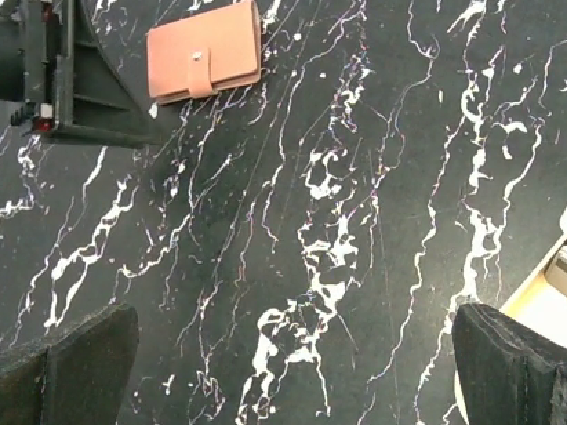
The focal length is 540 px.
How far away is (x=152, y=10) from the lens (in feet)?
1.84

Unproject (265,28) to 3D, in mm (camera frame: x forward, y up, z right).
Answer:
(501, 165, -15)

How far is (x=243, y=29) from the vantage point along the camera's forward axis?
482 mm

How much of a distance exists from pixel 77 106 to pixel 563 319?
0.36m

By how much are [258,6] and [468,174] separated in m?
0.26

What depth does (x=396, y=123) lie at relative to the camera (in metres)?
0.42

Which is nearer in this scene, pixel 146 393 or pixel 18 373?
pixel 18 373

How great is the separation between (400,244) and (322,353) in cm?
9.8

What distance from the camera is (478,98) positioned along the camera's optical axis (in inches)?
15.97

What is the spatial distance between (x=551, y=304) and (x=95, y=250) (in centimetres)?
37.8

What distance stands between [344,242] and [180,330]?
0.498 ft

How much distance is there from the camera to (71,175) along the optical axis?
1.757ft

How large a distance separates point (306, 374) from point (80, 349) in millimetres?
297

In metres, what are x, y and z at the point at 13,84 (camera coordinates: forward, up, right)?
(0.382, 0.085, -0.180)

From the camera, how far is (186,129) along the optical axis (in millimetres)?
500

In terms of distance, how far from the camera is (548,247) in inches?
13.92

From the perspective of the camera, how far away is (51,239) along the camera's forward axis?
1.708 feet

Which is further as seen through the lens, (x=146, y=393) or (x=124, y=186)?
(x=124, y=186)

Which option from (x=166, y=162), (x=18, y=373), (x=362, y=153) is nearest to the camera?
(x=18, y=373)

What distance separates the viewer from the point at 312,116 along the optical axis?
0.46 m

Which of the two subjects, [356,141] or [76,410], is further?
[356,141]

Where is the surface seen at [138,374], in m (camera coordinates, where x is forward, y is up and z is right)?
(0.442, -0.132, -0.118)

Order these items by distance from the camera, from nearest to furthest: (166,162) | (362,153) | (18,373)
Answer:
(18,373), (362,153), (166,162)
